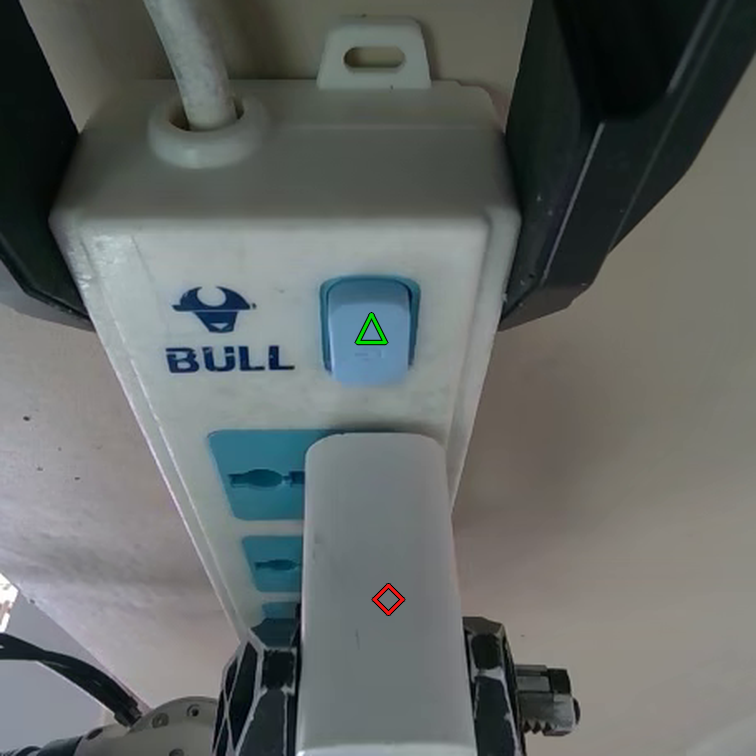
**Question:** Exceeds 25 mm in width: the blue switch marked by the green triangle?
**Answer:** No

